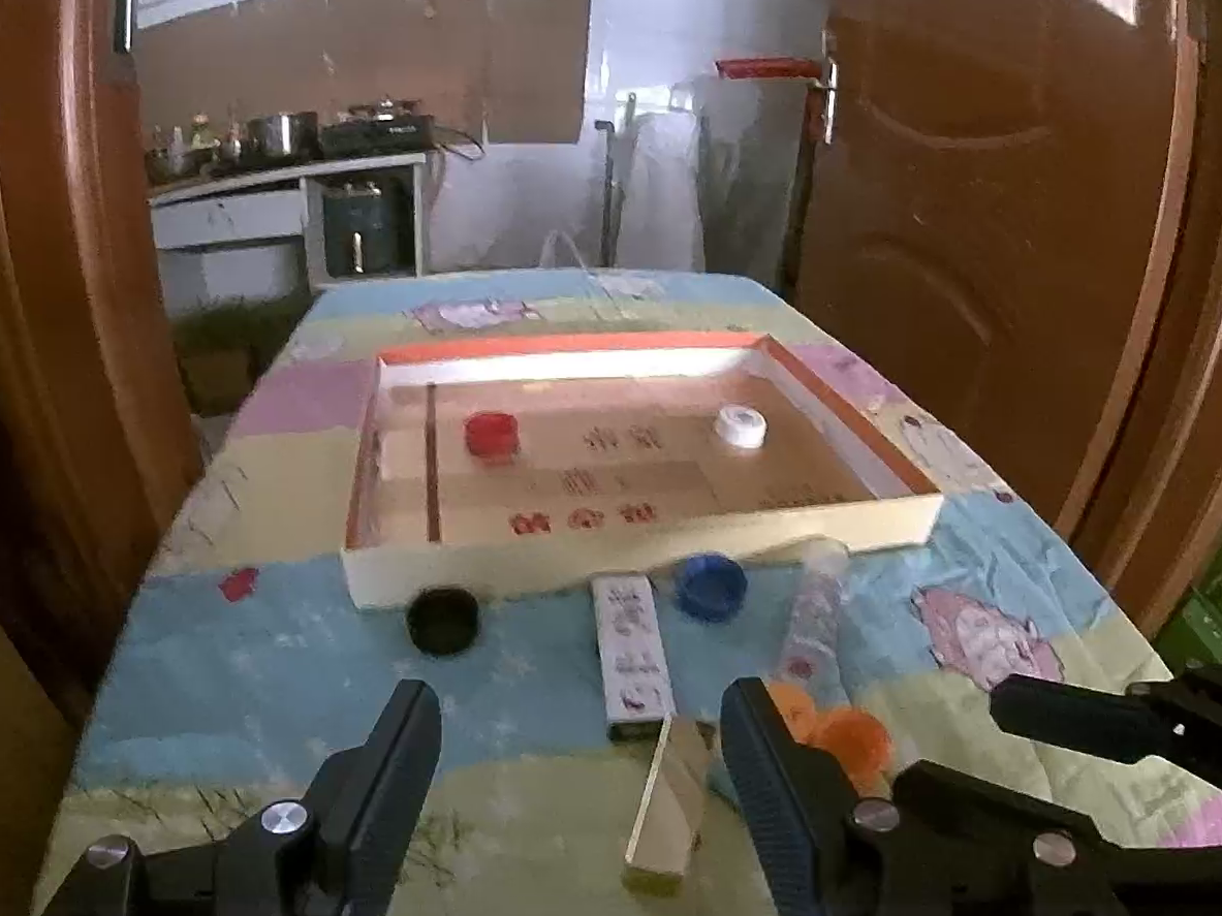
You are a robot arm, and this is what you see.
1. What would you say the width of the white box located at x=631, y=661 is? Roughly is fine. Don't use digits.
one inch
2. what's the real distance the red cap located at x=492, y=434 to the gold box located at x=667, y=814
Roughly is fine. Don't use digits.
nine inches
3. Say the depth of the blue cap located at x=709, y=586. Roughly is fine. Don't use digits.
eleven inches
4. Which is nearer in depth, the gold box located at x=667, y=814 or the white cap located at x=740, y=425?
the gold box
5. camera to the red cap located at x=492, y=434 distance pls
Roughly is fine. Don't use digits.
fourteen inches
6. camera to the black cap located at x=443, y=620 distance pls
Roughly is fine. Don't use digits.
ten inches
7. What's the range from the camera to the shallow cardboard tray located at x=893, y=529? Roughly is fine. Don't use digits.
twelve inches
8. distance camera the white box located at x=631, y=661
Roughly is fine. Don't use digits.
nine inches
